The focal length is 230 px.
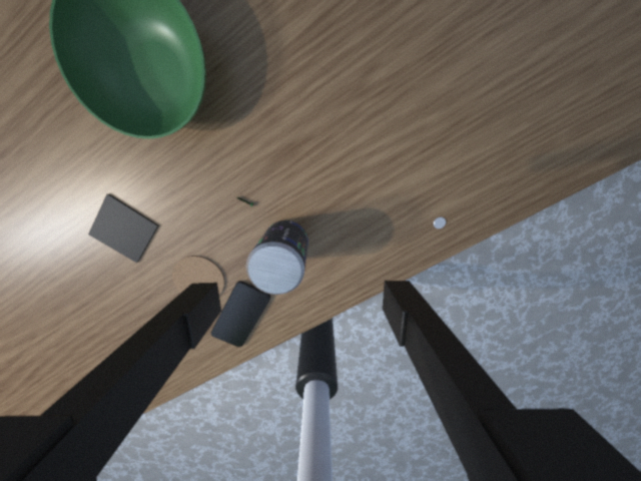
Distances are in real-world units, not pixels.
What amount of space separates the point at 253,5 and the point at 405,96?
22.2 cm

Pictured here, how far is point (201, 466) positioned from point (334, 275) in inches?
83.28

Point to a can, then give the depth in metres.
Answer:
(278, 259), 0.283 metres

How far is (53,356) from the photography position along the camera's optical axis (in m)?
0.48

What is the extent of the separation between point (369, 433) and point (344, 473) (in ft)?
1.51

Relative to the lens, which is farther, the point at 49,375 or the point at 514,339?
the point at 514,339

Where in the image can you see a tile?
(122, 228)

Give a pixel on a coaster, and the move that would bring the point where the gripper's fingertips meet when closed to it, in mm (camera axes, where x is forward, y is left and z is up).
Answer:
(196,273), offset (279, 208, -27)

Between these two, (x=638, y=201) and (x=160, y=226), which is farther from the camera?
(x=638, y=201)

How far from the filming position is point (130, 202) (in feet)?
1.21

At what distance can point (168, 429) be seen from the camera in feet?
4.86

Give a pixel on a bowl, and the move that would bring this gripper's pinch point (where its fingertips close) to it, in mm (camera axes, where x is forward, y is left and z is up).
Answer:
(130,62), offset (173, 238, 263)

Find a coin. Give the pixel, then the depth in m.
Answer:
[439, 222], 0.379 m

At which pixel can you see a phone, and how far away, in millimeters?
[240, 314], 434 millimeters

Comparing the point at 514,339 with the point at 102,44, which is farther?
the point at 514,339

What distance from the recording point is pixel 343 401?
1393 mm

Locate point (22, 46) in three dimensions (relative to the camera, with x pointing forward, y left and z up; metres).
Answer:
(0.300, 0.386, 0.251)

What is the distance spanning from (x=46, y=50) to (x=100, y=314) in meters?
0.42

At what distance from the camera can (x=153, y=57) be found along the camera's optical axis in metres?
0.30

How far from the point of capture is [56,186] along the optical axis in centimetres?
36.1

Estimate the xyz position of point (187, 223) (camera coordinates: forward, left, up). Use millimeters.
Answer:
(382, 219, 27)

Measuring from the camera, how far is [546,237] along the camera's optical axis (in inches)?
40.69

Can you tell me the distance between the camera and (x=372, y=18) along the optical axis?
0.29 meters
